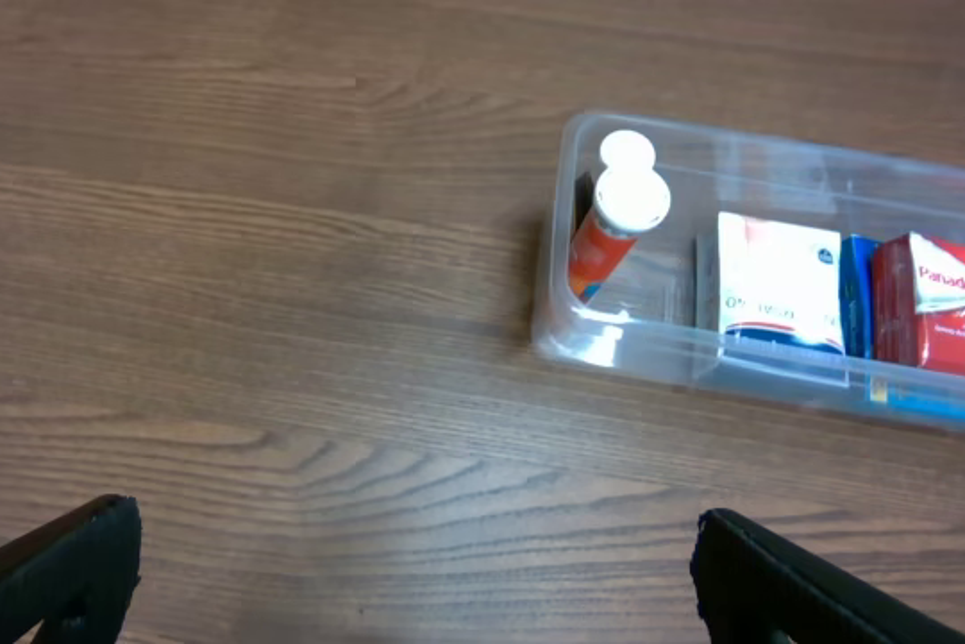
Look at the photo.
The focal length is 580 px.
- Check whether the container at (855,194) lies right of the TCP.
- Yes
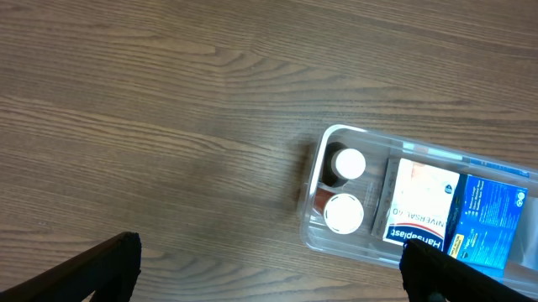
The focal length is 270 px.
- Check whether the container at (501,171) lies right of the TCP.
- Yes
